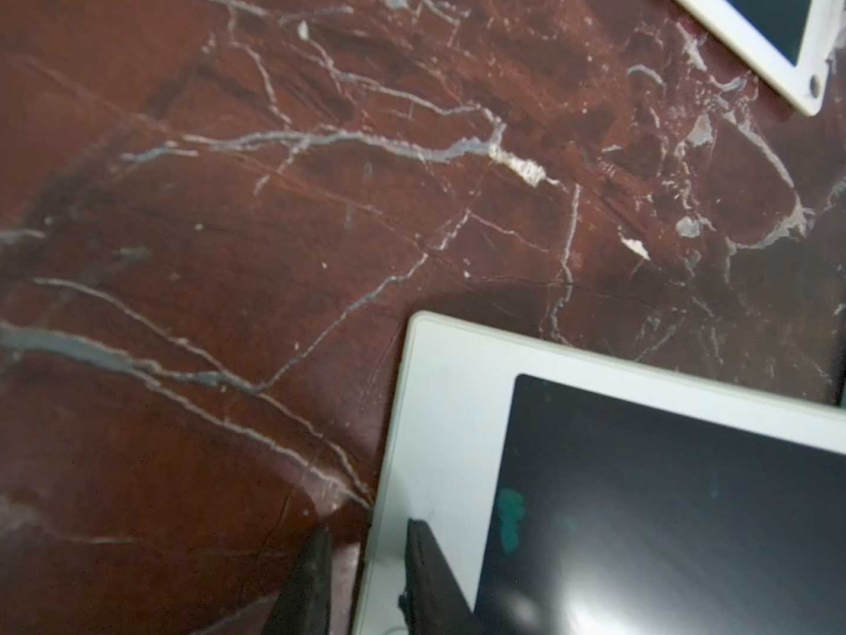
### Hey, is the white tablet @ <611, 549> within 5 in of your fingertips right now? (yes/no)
yes

